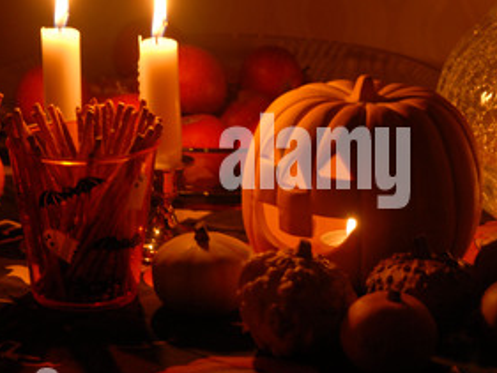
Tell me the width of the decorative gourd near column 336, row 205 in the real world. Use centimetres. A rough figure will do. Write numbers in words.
Twenty centimetres
